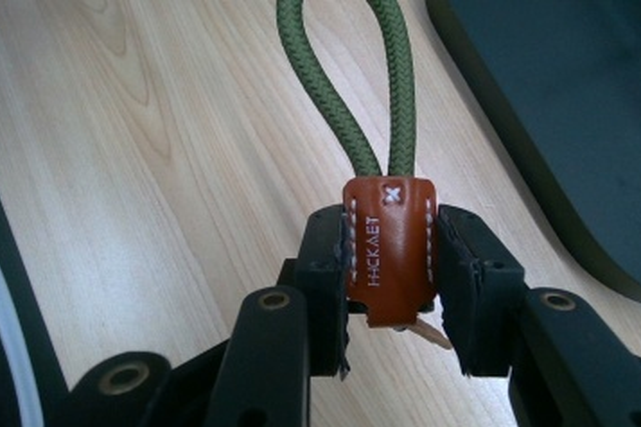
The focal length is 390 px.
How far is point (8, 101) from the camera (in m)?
0.242
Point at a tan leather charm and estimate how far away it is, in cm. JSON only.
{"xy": [388, 201], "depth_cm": 9.6}
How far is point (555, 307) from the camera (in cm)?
6.8
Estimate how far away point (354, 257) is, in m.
0.097
